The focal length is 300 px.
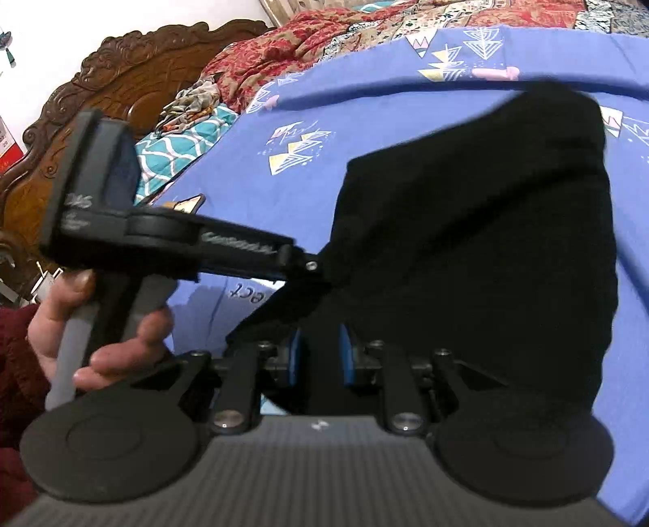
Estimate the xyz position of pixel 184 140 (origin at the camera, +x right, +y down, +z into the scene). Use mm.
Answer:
(-383, -338, 758)

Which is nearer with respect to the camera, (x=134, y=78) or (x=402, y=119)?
(x=402, y=119)

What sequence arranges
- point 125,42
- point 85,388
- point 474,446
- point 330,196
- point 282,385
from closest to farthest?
point 474,446
point 282,385
point 85,388
point 330,196
point 125,42

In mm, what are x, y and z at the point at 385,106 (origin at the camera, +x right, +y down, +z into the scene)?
(115, -261, 465)

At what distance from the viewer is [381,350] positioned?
9.2cm

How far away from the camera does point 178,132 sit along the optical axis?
29.95 inches

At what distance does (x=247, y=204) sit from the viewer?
0.388 meters

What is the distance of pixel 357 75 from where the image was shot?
55.4 centimetres

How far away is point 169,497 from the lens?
0.104 ft

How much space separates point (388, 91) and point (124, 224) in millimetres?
540

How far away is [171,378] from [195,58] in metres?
1.381

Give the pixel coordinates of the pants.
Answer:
(486, 226)

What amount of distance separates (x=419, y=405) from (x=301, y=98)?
72.6 cm

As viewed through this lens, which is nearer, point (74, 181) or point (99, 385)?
point (74, 181)

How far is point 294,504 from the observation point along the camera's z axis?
0.035 metres

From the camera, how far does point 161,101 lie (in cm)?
95.3

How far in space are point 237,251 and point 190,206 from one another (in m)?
0.396

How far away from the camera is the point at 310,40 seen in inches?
31.36

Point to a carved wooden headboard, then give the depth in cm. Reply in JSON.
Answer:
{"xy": [121, 81], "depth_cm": 81.8}
